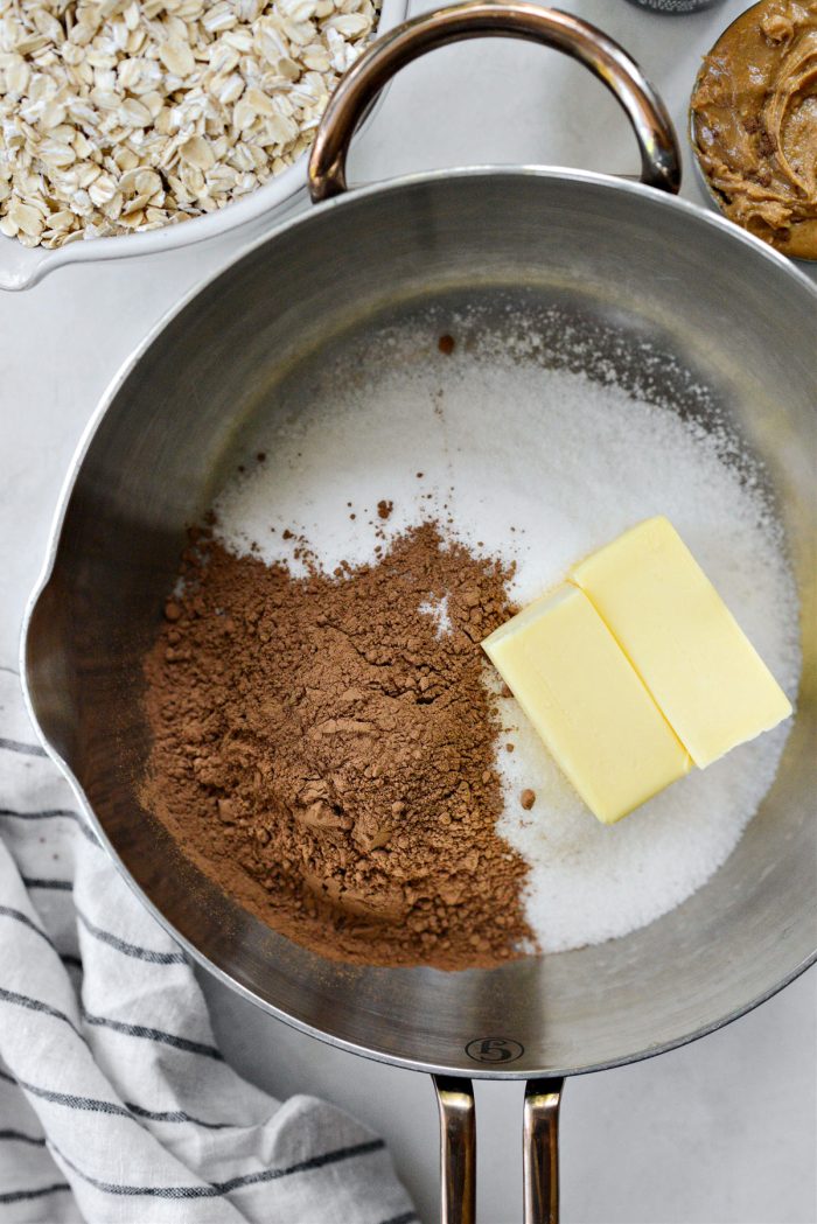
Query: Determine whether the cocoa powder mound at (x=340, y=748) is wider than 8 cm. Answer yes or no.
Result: Yes.
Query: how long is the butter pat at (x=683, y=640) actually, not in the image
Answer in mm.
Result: Around 65 mm.
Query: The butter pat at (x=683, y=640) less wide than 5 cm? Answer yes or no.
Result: Yes.
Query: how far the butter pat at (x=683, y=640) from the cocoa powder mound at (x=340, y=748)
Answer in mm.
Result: Around 100 mm.
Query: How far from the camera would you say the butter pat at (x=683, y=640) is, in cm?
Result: Around 38.0 cm.
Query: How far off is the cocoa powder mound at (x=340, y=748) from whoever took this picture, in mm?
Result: Around 388 mm.
